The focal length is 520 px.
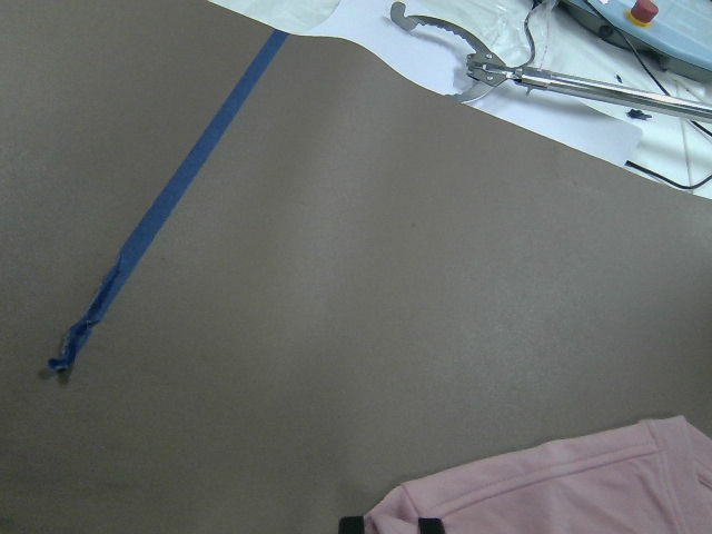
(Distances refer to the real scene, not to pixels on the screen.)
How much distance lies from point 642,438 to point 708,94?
0.58 metres

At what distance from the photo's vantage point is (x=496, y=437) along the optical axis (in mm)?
233

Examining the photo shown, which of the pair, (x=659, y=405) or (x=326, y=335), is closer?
(x=326, y=335)

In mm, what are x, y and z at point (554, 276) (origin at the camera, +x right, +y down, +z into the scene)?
(111, 4, 292)

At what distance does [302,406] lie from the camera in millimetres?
219

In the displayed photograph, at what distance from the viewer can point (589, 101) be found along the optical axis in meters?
0.57

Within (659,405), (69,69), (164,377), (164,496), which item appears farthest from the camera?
(69,69)

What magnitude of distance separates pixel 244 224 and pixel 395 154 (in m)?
0.11

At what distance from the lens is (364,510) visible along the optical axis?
204 millimetres

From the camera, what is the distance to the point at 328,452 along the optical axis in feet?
0.70

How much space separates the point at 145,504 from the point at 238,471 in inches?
1.35

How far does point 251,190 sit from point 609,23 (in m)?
0.58

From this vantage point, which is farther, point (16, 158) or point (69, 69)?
point (69, 69)

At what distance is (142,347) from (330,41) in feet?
0.79

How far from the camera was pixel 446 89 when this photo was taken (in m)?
0.52

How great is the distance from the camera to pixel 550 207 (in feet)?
1.05

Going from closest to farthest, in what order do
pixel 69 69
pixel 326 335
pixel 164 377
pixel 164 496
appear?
pixel 164 496, pixel 164 377, pixel 326 335, pixel 69 69

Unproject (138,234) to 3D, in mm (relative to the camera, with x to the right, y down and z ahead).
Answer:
(-102, -17, 242)

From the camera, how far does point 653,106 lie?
1.801ft

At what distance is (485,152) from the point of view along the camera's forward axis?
13.06 inches

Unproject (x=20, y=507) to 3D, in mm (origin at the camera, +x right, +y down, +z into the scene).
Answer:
(-116, 82, 177)

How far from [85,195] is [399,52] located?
0.39 meters

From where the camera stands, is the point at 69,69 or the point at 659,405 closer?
the point at 659,405
